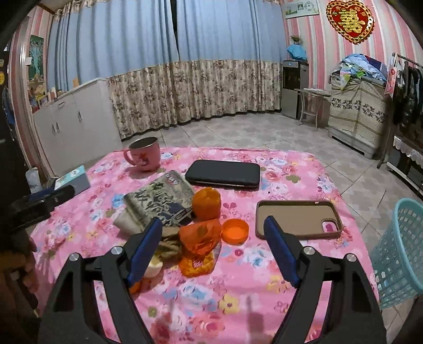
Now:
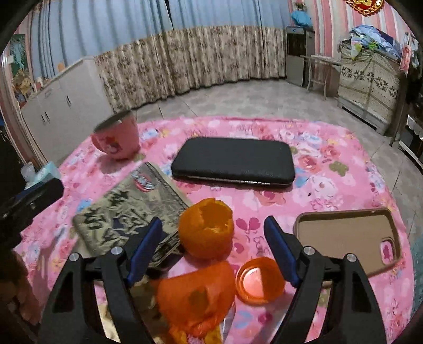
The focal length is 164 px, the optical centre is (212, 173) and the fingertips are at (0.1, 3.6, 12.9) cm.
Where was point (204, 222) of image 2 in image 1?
[206, 195]
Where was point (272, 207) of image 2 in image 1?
[244, 198]
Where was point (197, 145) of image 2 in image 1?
[201, 164]
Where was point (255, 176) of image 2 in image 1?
[235, 182]
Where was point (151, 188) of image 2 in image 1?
[176, 183]
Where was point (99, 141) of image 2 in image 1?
[131, 156]
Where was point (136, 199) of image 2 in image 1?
[167, 188]
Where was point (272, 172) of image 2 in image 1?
[246, 179]
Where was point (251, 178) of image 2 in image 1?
[233, 183]
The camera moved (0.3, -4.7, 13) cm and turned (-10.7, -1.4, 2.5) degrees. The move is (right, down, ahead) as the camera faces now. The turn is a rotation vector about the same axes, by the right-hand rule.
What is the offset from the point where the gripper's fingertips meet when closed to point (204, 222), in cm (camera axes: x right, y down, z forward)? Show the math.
Match in image 1: (206, 195)
Lens distortion: small
Corrected for the turn = (206, 195) rotated by (10.7, 1.4, -2.5) degrees = (210, 164)
Shift in y = 164 - 222 = -58 px
Pixels from centre = 164 - 173 = -9 px
Depth = (focal length * move down - pixels from centre * move ahead) / shift = (164 * (-4.7) - (-9) * 13) / (-58) = (-770.8 - (-117)) / (-58) = -653.8 / (-58) = 11.3 cm
Right of the camera = (x - centre x) * depth / focal length = (204 - 212) * 11.3 / 164 = -0.6 cm
Down from the camera = (y - centre y) * depth / focal length = (222 - 173) * 11.3 / 164 = 3.4 cm
From the fingertips = (right, down, depth) - fingertips = (-0.6, 3.4, 11.3) - (0.1, 3.6, 12.9) = (-0.7, -0.2, -1.6) cm
Between the fingers? yes
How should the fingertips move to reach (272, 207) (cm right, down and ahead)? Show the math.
Match in image 1: (244, 198)
Lens distortion: small
Corrected for the turn = (244, 198) rotated by (10.7, 1.4, -2.5) degrees = (248, 166)
Shift in y = 166 - 207 = -41 px
Pixels from centre = 166 - 173 = -7 px
Depth = (focal length * move down - pixels from centre * move ahead) / shift = (164 * (-4.7) - (-7) * 13) / (-41) = (-770.8 - (-91)) / (-41) = -679.8 / (-41) = 16.6 cm
Right of the camera ~ 6.5 cm
Down from the camera ~ 3.7 cm
From the fingertips = (right, down, depth) - fingertips = (6.5, 3.7, 16.6) - (0.1, 3.6, 12.9) = (6.4, 0.1, 3.7) cm
Between the fingers? no
